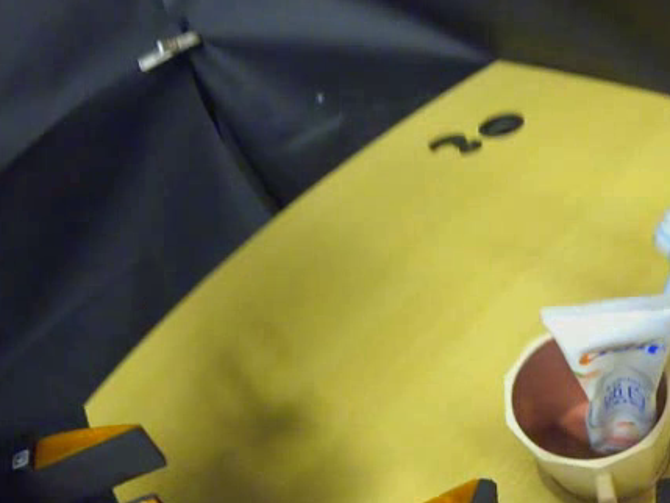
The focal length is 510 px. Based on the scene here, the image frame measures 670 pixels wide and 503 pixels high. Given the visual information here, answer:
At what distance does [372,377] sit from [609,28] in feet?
1.437

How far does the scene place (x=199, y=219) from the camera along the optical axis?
101.7 cm

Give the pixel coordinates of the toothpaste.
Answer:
(620, 360)

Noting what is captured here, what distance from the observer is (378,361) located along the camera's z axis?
41.0 centimetres

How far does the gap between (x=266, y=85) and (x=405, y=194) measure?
0.460 m

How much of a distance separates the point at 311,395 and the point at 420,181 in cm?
28.8

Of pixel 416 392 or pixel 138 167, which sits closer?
pixel 416 392

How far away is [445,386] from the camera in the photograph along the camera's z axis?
0.358 meters

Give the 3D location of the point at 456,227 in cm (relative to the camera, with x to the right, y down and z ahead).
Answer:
(11.6, -2.6, 47.1)

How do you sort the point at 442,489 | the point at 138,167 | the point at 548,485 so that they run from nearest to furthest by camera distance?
the point at 548,485
the point at 442,489
the point at 138,167

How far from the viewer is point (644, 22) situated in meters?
0.360

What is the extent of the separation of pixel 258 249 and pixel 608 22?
493 millimetres

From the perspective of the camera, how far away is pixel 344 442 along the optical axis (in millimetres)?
374

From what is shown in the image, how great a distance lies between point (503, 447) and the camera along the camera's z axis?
30.0 cm

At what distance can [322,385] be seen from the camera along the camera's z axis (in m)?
0.427

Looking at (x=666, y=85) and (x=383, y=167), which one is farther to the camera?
(x=383, y=167)

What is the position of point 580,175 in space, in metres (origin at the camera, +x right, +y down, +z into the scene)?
(0.228, -0.086, 0.433)

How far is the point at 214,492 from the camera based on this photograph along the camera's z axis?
1.376 ft

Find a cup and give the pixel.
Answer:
(594, 444)
